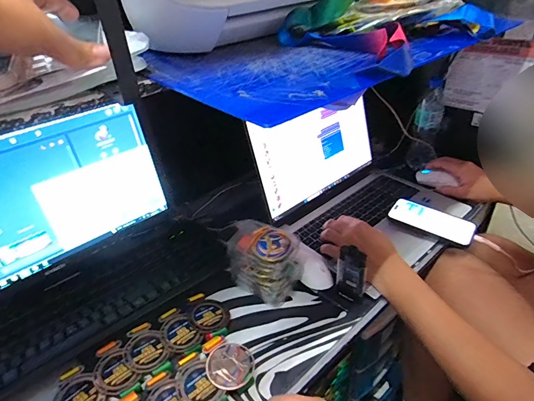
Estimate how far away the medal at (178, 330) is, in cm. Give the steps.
Edges: (171, 316), (194, 347)
Physical size ≈ 5.8 cm
Size in the image = √((194 − 171)² + (347 − 316)²) = 39 px
Focal length ≈ 360 px
Depth = focal length × physical size / size in the image = 360 × 5.8 / 39 = 53.5 cm
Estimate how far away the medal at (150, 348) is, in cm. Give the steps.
Edges: (126, 364), (164, 337)
Physical size ≈ 6.7 cm
Size in the image = √((164 − 126)² + (364 − 337)²) = 47 px
Depth = focal length × physical size / size in the image = 360 × 6.7 / 47 = 51.3 cm
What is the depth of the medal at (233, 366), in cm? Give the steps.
Edges: (205, 366), (254, 366)
Physical size ≈ 6.9 cm
Size in the image = 254 − 205 = 49 px
Depth = focal length × physical size / size in the image = 360 × 6.9 / 49 = 50.7 cm
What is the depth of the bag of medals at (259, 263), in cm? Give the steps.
Edges: (264, 223), (265, 302)
Physical size ≈ 13.4 cm
Size in the image = √((265 − 264)² + (302 − 223)²) = 79 px
Depth = focal length × physical size / size in the image = 360 × 13.4 / 79 = 61.1 cm
